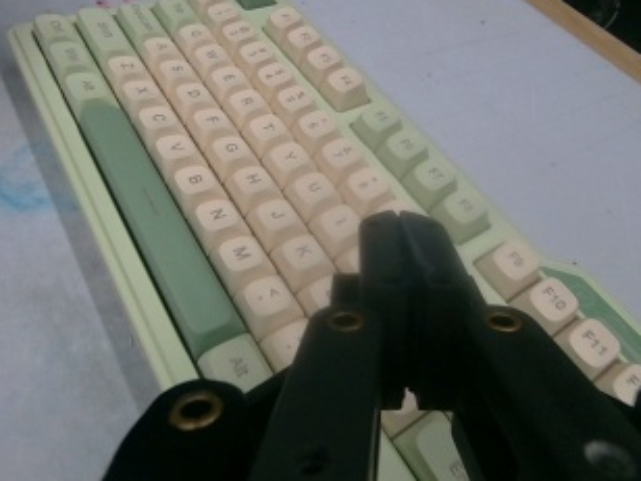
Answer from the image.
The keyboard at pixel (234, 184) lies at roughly 7.0 in from the camera.
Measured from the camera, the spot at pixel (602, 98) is 12.2 in away.
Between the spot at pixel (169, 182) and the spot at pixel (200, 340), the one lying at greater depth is the spot at pixel (169, 182).
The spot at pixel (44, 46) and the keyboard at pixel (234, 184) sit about 4.8 in from each other.
